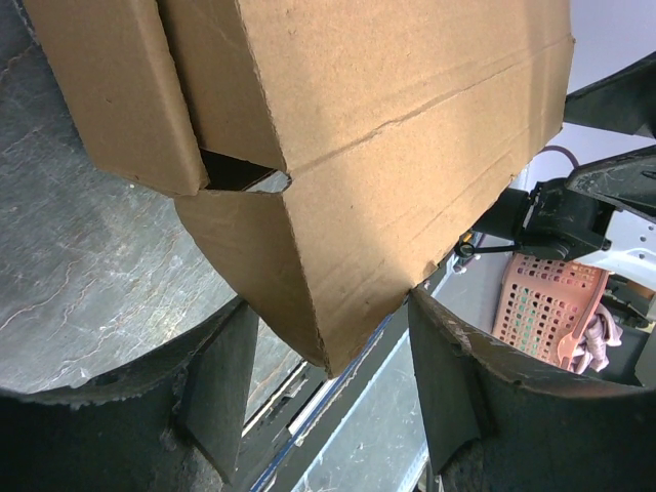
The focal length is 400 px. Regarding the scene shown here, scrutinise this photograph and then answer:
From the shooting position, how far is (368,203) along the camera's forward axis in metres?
0.111

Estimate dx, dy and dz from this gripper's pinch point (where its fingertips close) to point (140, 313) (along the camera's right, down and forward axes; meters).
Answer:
(-0.085, 0.011, 0.030)

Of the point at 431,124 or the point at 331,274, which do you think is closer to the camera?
the point at 331,274

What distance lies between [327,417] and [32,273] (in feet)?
0.926

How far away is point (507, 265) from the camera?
2.790 feet

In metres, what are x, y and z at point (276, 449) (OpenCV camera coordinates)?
(-0.045, 0.157, 0.307)

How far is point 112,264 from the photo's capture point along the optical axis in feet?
0.532

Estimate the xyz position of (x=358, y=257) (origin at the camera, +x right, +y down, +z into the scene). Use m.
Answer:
(0.007, 0.003, 0.112)

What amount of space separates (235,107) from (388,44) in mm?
47

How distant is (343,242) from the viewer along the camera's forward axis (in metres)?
0.105

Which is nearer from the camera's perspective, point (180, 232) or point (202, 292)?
point (180, 232)

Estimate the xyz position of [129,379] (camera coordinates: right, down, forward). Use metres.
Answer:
(-0.037, 0.024, 0.072)

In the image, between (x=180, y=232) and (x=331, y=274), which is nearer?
(x=331, y=274)

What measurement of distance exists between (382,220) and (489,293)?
74.9 centimetres

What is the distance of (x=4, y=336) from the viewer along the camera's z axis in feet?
0.453

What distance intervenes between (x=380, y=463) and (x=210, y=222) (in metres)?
0.520

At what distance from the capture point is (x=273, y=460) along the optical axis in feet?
1.003

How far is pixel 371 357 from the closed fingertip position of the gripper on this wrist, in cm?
26.8

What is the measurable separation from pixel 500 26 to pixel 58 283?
20.2 centimetres

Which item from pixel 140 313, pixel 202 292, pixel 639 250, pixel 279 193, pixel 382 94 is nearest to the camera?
pixel 279 193

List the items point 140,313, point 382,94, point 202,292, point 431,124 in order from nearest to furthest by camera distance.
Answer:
point 382,94, point 431,124, point 140,313, point 202,292

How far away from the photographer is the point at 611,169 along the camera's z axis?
21.6cm

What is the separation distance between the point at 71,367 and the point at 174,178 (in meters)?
0.108

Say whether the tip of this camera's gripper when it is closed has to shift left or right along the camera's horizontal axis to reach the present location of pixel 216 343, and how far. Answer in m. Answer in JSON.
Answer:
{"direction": "left", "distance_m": 0.026}

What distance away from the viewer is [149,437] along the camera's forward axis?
0.203ft

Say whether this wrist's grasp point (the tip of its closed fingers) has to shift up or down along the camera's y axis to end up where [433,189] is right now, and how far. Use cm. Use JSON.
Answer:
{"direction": "up", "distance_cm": 3.9}

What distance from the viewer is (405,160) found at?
0.121m
